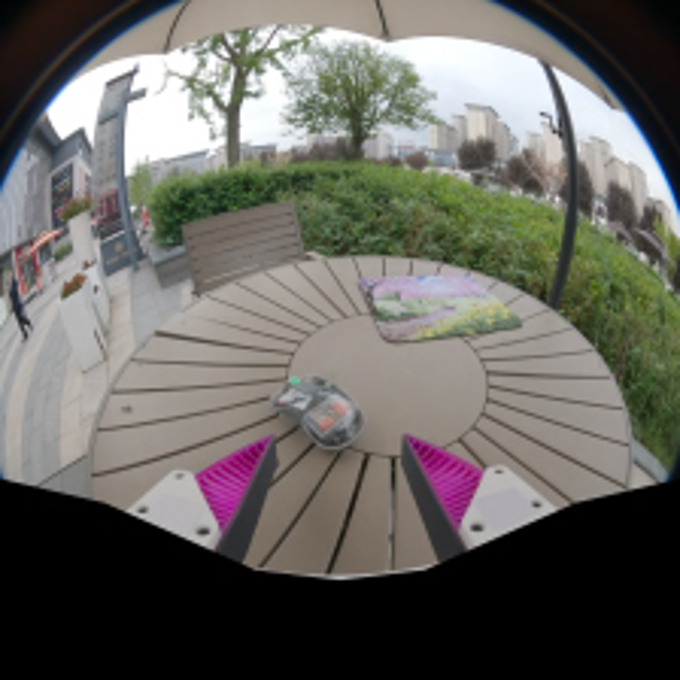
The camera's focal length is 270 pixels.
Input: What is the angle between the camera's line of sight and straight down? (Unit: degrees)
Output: 53 degrees
